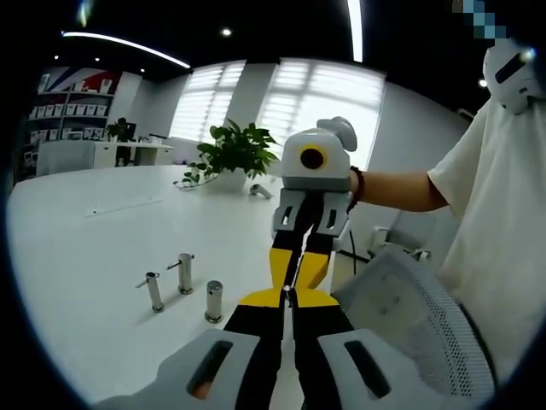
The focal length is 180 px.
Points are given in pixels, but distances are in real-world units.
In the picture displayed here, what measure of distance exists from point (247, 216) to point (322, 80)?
263.6 centimetres

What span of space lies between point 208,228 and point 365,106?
8.512 feet

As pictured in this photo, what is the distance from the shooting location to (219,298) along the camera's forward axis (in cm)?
19.2

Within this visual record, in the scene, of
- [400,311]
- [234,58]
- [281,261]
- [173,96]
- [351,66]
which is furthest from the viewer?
[173,96]

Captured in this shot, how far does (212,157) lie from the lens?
0.794m

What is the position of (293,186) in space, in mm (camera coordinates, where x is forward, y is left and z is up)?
(204, -9, 25)

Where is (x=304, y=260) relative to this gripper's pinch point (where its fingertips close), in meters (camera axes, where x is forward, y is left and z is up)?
(0.029, -0.012, 0.016)

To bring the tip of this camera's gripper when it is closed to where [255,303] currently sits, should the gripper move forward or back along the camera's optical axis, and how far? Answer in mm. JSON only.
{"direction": "back", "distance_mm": 31}

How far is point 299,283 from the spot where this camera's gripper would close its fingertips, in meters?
0.019

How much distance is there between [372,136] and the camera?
2.136m

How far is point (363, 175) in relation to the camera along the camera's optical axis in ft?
0.881

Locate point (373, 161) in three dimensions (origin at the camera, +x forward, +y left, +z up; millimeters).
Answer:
(2178, -1178, 628)

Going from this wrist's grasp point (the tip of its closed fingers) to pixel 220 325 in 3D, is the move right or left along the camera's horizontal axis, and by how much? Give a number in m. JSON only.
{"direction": "left", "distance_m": 0.092}

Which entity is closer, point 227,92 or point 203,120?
point 227,92

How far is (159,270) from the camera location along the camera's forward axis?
245 millimetres

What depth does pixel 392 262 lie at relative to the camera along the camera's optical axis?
26.4cm

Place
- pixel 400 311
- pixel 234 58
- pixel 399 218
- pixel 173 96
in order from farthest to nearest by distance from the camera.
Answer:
1. pixel 173 96
2. pixel 234 58
3. pixel 399 218
4. pixel 400 311

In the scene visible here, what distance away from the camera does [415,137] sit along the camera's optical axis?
1895 mm

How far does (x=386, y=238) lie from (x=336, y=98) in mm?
2022

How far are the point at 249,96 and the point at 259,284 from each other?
309.6 centimetres

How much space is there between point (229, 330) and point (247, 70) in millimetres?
3603

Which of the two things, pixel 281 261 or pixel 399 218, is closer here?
pixel 281 261

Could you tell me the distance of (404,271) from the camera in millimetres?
231

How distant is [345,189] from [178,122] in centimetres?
447.2

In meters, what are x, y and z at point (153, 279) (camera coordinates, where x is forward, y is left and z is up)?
(0.160, 0.155, -0.084)

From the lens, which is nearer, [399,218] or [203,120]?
[399,218]

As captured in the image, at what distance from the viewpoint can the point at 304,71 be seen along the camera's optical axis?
227.8 centimetres
